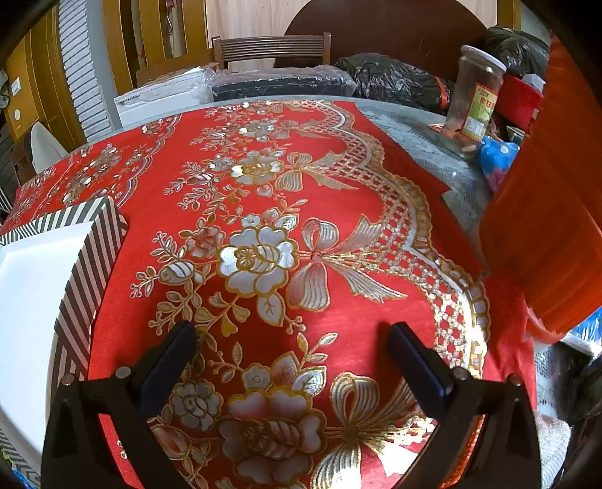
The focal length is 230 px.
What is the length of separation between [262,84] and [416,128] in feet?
1.060

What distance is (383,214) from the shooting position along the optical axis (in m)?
0.165

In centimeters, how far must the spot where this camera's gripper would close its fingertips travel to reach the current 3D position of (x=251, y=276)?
3.5

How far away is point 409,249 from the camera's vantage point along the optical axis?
14.4 cm

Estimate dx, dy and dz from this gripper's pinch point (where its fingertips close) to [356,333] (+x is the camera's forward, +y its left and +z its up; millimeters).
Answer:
(-16, -33, -3)

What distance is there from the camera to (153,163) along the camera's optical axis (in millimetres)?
225

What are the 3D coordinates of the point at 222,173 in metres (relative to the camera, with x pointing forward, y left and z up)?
(0.200, 0.064, 0.079)

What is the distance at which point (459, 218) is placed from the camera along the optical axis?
0.147m

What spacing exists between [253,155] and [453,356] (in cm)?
24.1

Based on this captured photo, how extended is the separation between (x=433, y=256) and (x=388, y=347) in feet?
0.250

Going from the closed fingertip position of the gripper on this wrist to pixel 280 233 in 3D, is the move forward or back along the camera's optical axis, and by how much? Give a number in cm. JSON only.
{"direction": "forward", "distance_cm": 2.5}

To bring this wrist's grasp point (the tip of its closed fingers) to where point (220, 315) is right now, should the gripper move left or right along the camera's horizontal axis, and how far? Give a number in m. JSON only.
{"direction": "left", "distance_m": 0.040}

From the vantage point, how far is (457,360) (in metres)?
0.098

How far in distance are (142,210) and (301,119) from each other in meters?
0.241

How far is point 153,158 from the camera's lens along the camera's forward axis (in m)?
0.233

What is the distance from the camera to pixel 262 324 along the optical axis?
0.386 ft

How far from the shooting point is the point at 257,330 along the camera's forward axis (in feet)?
0.380

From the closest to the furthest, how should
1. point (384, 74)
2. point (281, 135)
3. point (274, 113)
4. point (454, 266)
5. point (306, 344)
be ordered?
point (306, 344), point (454, 266), point (281, 135), point (274, 113), point (384, 74)

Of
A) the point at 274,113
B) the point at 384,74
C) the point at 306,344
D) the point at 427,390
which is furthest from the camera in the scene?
the point at 384,74

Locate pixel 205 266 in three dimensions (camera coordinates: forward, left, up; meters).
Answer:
(0.139, 0.054, -0.006)

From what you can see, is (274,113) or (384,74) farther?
(384,74)

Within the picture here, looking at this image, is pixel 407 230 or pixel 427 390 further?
pixel 407 230

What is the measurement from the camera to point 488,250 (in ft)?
0.372

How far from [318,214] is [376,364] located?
10.9 centimetres

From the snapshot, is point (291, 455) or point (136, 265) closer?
point (291, 455)

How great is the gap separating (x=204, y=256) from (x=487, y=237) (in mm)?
194

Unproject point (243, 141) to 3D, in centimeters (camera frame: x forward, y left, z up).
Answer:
(24.1, 5.5, 13.5)
